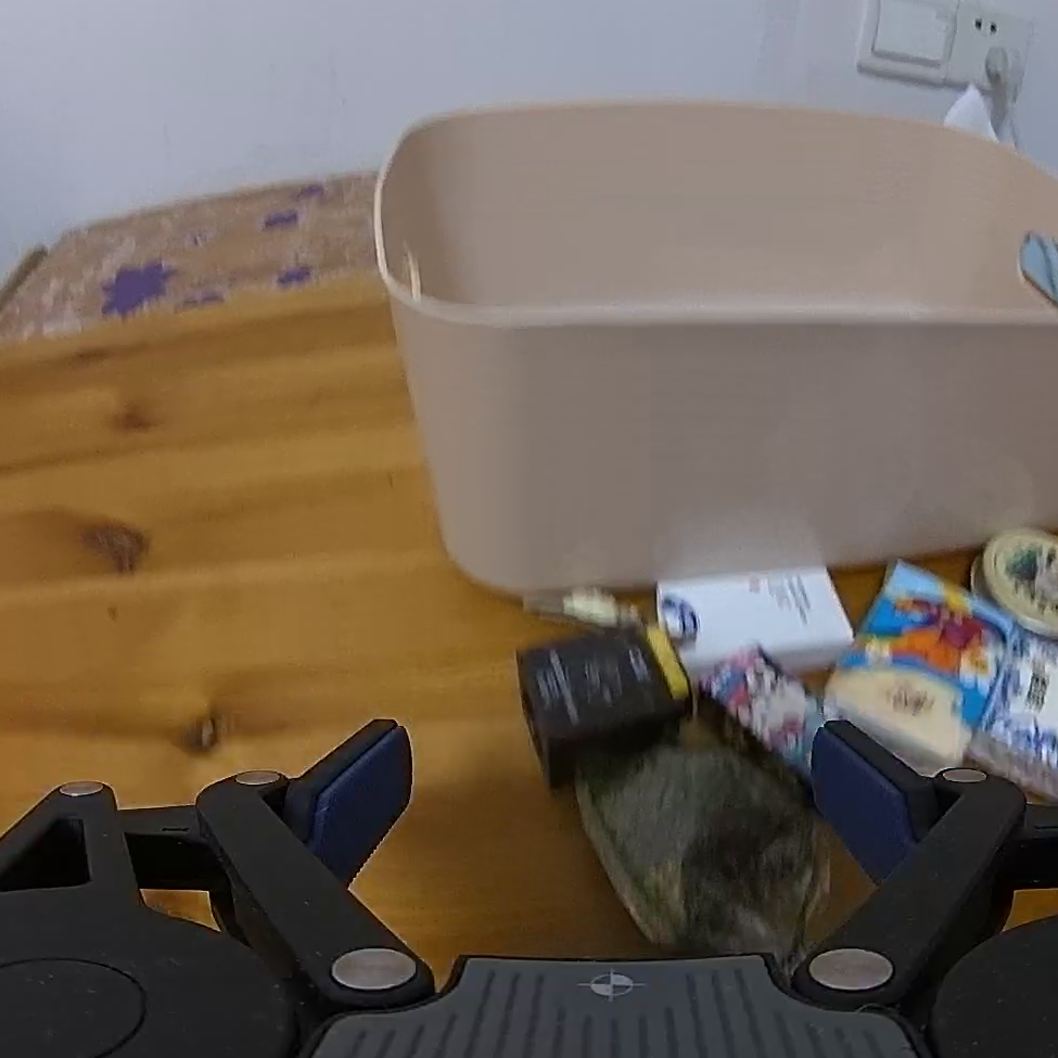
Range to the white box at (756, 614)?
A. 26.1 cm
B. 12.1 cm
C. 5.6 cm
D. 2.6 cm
A
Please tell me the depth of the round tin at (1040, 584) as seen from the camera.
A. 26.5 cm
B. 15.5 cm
A
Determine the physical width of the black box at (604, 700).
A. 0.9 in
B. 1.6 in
B
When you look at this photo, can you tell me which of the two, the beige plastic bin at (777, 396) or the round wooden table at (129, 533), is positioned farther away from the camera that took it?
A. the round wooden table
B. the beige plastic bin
A
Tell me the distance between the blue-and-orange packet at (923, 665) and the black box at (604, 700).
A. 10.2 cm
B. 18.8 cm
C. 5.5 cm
A
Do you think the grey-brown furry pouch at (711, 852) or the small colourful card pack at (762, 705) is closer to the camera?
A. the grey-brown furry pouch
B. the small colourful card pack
A
